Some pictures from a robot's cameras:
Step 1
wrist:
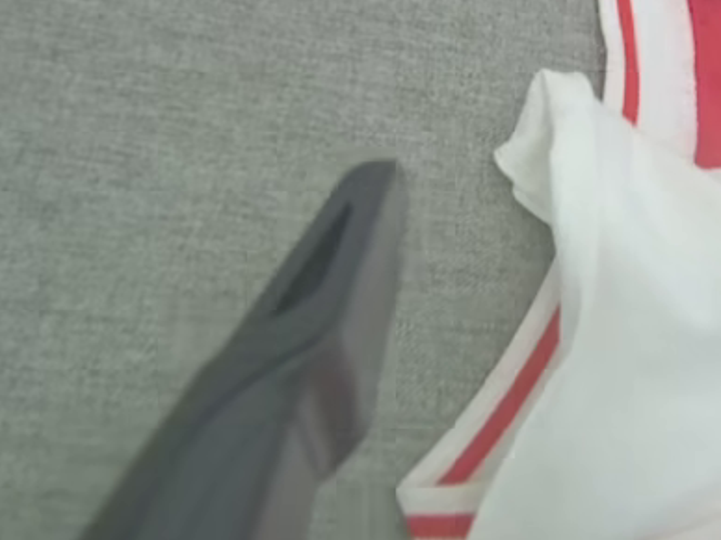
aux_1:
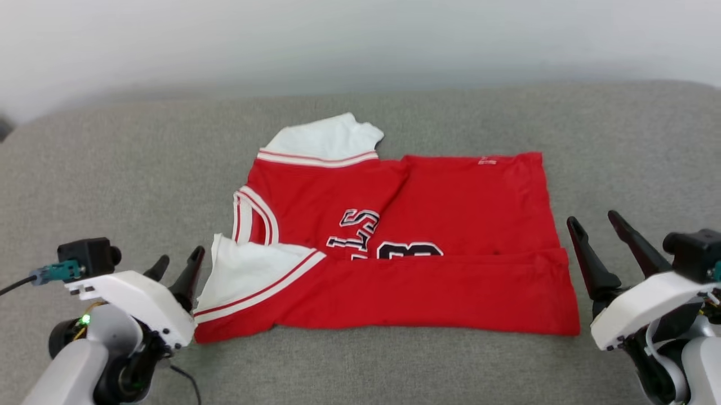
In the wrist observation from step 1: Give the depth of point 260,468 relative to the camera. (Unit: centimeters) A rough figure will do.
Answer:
8 cm
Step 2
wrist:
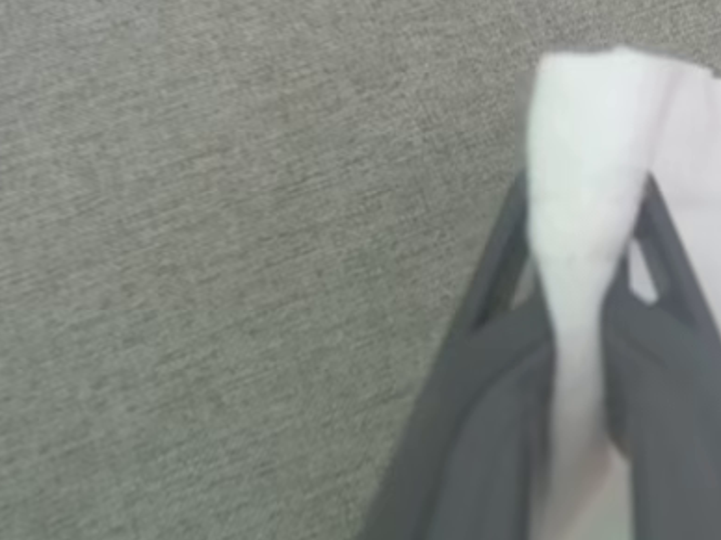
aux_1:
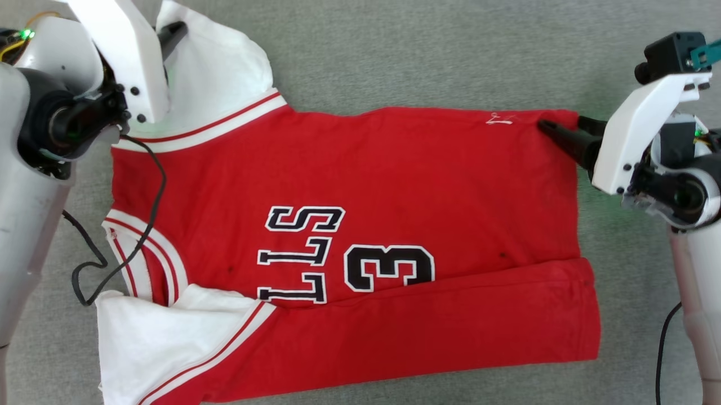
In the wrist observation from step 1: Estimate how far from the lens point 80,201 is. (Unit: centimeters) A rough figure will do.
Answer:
18 cm
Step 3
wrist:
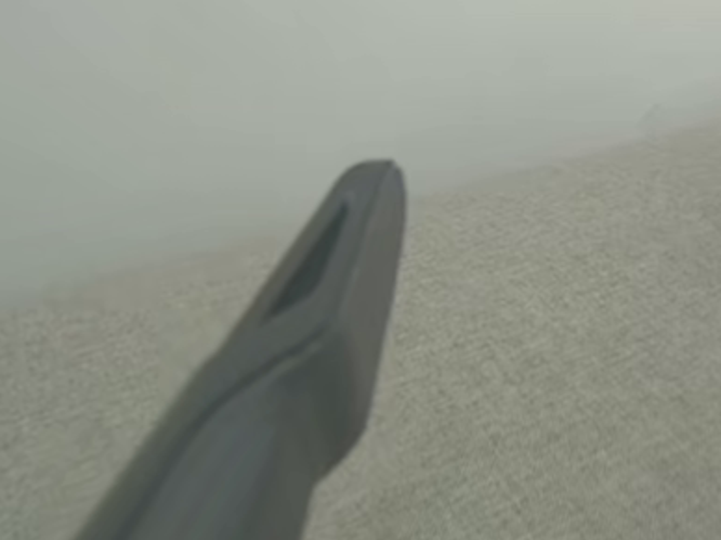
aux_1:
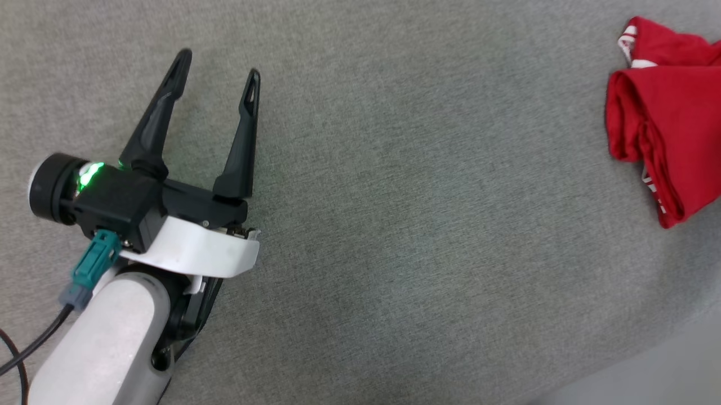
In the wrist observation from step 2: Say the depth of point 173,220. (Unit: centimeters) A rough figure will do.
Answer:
19 cm
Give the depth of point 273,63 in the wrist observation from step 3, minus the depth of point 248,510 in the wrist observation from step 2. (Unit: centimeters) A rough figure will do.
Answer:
26 cm
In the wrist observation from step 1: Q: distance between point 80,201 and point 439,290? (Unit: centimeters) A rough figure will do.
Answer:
7 cm
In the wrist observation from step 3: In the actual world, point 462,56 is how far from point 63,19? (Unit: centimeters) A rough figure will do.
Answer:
19 cm
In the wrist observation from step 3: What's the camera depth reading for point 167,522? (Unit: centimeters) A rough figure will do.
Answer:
7 cm
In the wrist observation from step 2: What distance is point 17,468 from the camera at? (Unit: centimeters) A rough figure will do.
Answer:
19 cm
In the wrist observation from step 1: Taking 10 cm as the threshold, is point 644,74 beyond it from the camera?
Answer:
Yes
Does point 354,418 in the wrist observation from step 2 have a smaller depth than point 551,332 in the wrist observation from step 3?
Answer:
Yes
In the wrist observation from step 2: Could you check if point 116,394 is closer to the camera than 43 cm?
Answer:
Yes
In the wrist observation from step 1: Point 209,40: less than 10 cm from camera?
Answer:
No
